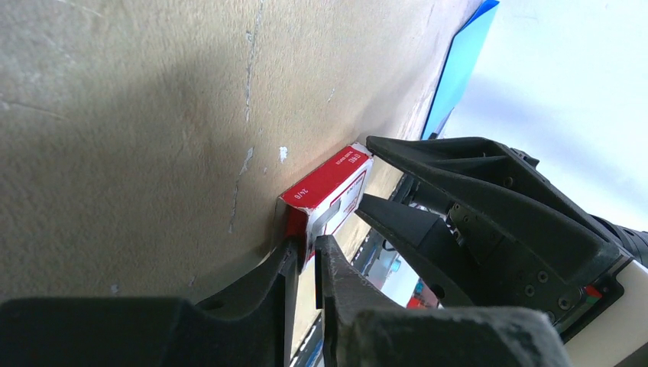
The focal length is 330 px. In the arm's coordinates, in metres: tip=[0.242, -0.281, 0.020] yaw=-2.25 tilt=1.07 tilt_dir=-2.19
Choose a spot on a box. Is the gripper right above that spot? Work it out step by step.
Box: at (318, 202)
Going straight down, the gripper lands at: (285, 230)
Error right in the picture ≈ 0.008 m
Error up in the picture ≈ 0.018 m
Picture right, in the arm's axes = (cos(yaw), sin(yaw)) = (cos(-2.25), sin(-2.25)) = (-0.628, -0.778)
Picture up, in the arm's axes = (-sin(yaw), cos(yaw)) = (0.778, -0.628)
Move = error right × picture right + error up × picture up = 0.008 × (-0.628, -0.778) + 0.018 × (0.778, -0.628) = (0.009, -0.018) m
Goal = tip + move = (0.242, -0.281) + (0.009, -0.018) = (0.251, -0.299) m
Distance to move = √(0.009² + (-0.018)²) = 0.02012 m
Lined up (within 0.02 m)? 0.02012 ≥ 0.02, so no
